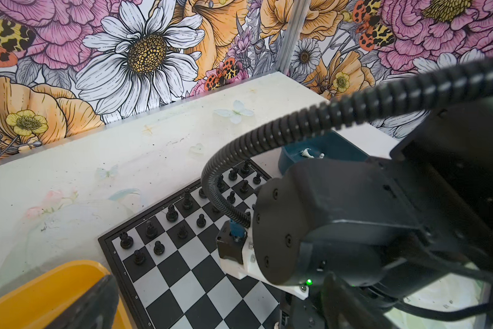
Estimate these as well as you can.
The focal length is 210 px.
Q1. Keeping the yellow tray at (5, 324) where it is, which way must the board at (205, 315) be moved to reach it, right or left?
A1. Left

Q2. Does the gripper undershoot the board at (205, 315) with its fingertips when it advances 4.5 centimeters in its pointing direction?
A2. Yes

